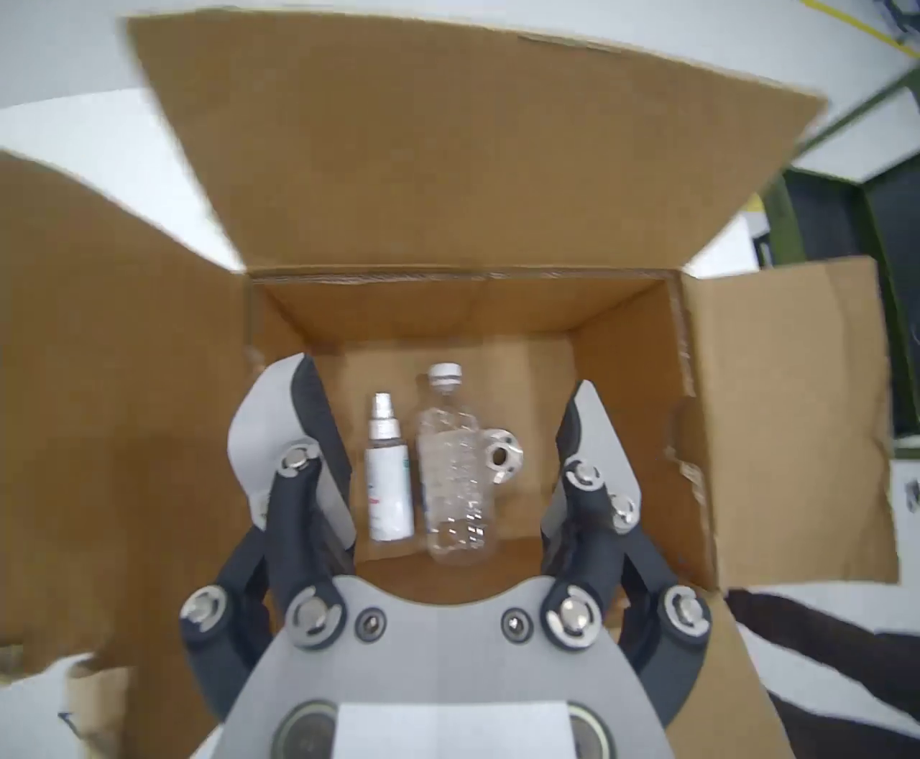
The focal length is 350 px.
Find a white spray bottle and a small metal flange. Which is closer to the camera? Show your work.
White spray bottle: at (387, 474), depth: about 30.8 cm
Small metal flange: at (502, 453), depth: about 35.5 cm
Comparison: 30.8 < 35.5
Closer: white spray bottle
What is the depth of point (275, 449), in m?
0.087
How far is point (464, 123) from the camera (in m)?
0.126
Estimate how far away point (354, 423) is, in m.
0.352
